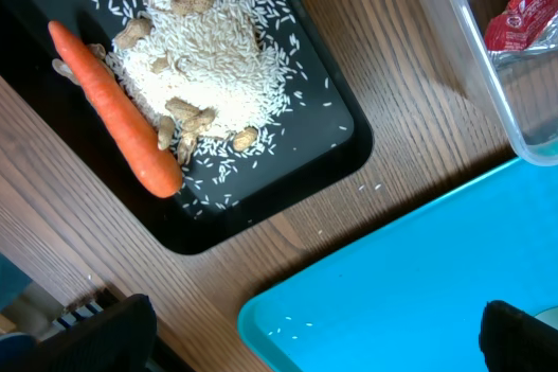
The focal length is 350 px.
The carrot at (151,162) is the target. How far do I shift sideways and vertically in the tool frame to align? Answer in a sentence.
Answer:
Move the gripper 12.4 cm to the left and 2.1 cm down.
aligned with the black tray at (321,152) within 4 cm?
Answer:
Yes.
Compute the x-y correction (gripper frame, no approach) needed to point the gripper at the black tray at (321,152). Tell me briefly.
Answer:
It's 0.2 cm to the right and 2.2 cm down.
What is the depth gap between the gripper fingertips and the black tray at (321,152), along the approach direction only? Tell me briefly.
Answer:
Estimated 19.3 cm.
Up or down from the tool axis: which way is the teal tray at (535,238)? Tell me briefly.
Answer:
Move the gripper down.
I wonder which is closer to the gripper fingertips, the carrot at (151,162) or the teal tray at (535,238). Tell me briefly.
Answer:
The carrot.
